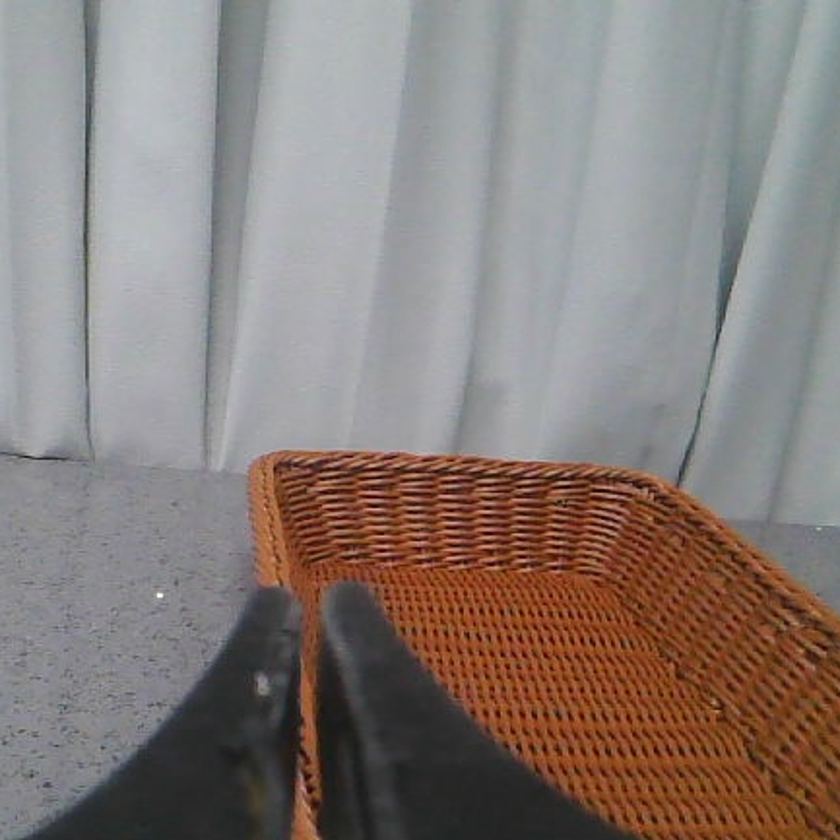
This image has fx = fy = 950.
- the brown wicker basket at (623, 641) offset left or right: 160 mm to the right
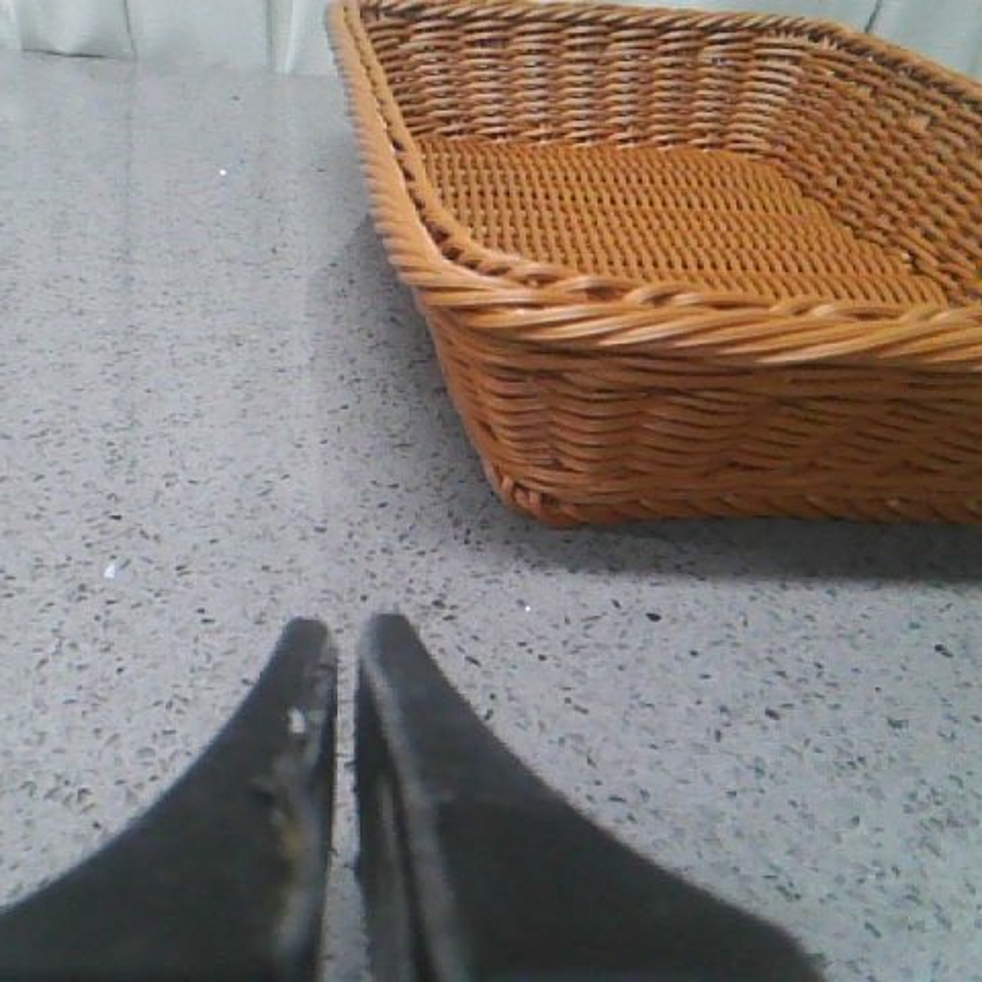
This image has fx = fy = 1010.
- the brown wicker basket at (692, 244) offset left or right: 131 mm to the right
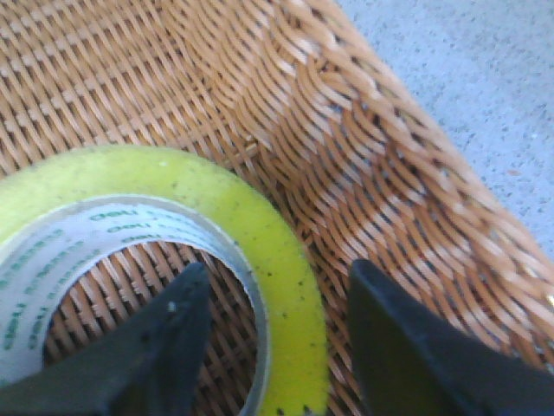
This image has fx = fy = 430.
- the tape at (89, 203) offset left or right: 52 mm to the left
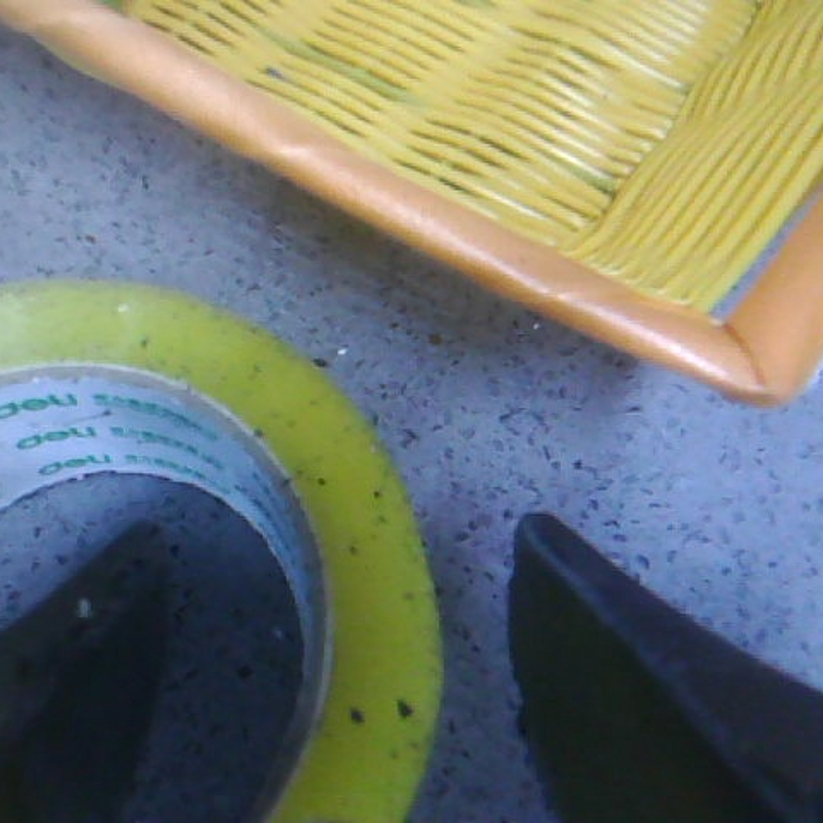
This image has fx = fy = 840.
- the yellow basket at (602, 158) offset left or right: 66 mm to the right
